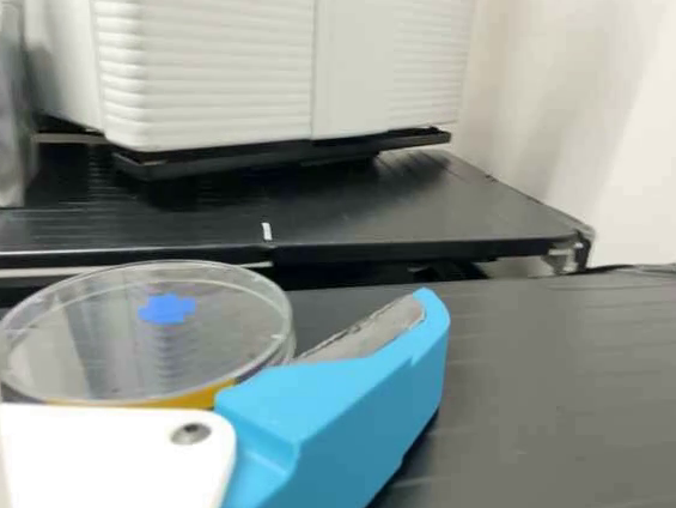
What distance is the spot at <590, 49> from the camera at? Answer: 39.6 cm
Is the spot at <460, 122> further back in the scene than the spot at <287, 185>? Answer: Yep
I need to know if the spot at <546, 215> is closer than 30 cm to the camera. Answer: Nope
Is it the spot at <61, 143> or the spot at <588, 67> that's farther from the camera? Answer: The spot at <61, 143>
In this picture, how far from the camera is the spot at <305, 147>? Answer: 38.7 cm
